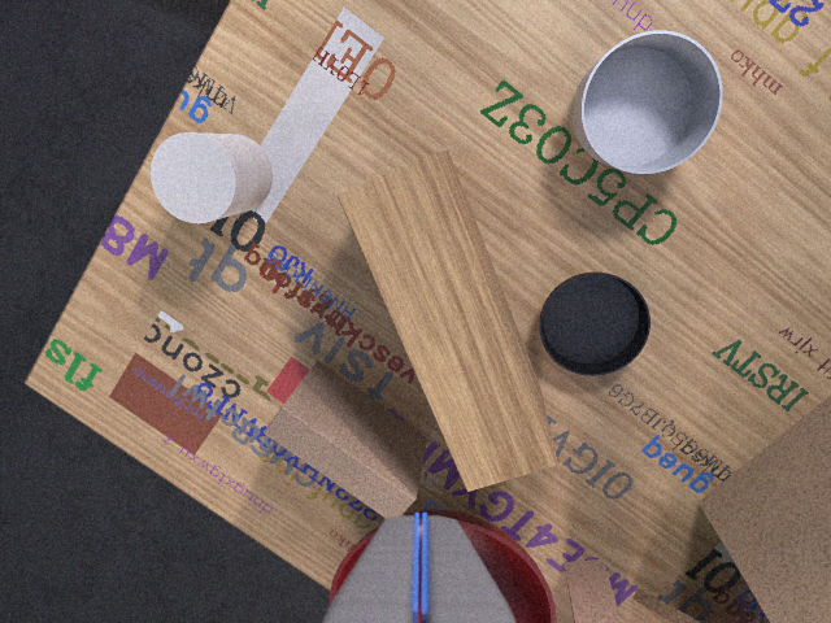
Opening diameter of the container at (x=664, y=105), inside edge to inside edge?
0.057 meters.
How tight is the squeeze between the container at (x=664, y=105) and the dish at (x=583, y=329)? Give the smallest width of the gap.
0.052 meters.
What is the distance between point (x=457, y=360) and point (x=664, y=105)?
0.164 meters.
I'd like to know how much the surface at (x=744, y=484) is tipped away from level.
90°.
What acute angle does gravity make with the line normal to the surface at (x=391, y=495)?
1°.
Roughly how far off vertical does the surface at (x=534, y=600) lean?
32°.
